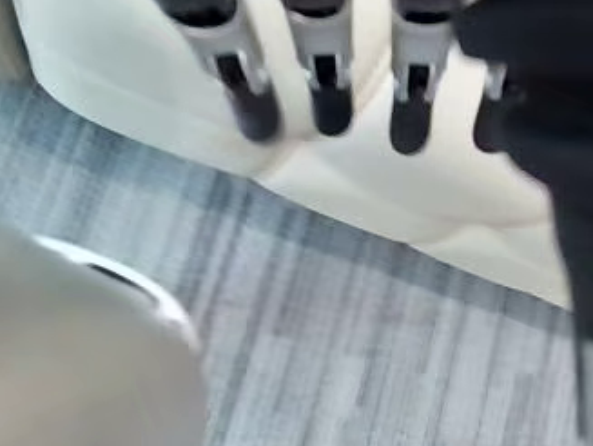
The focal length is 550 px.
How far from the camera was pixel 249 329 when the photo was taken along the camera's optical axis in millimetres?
659

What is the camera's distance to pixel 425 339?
73.2 centimetres

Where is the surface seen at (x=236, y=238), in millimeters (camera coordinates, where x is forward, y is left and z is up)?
(665, 68, -19)

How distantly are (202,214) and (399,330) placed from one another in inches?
11.69

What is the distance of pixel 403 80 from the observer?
0.586 feet

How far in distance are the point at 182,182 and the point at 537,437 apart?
626 millimetres

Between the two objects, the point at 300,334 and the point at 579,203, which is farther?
the point at 300,334

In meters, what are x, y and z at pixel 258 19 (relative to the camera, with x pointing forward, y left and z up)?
(0.313, 0.019, 0.112)

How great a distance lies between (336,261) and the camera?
70.0 cm

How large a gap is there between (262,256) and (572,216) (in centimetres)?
62.0

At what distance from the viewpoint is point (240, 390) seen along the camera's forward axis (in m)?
0.65

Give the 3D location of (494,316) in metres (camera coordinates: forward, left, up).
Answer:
(0.767, -0.290, -0.137)

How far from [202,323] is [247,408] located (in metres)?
0.12

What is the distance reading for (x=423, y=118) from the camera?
0.20 meters

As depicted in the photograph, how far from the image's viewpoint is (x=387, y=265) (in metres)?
0.72

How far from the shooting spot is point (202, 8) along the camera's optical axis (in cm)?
12.3

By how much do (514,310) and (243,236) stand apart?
41.7cm

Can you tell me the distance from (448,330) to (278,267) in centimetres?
26.3

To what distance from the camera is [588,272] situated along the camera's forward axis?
5.9 centimetres
